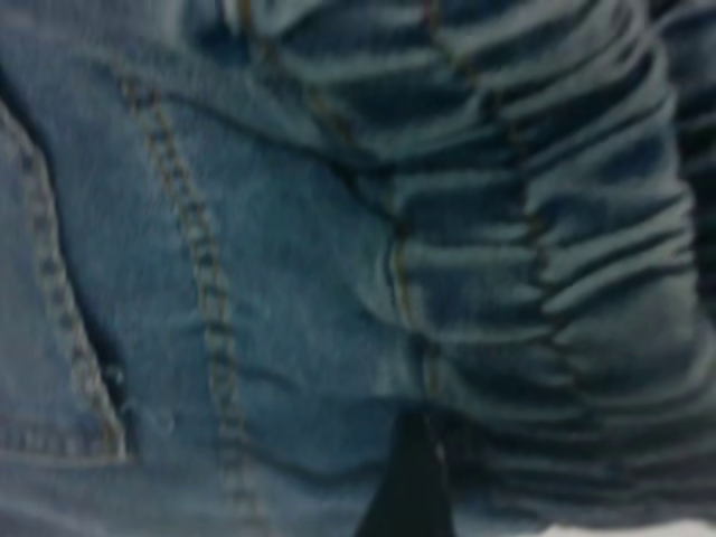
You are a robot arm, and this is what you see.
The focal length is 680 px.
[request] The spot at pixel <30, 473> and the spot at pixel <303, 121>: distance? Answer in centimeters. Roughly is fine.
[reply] approx 13 cm
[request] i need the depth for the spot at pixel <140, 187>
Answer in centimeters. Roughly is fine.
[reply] I'd estimate 15 cm.
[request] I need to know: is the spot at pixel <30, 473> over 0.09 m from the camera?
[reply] yep
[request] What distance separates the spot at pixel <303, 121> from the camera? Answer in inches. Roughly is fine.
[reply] 5 in, roughly.
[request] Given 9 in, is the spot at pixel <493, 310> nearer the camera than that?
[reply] yep
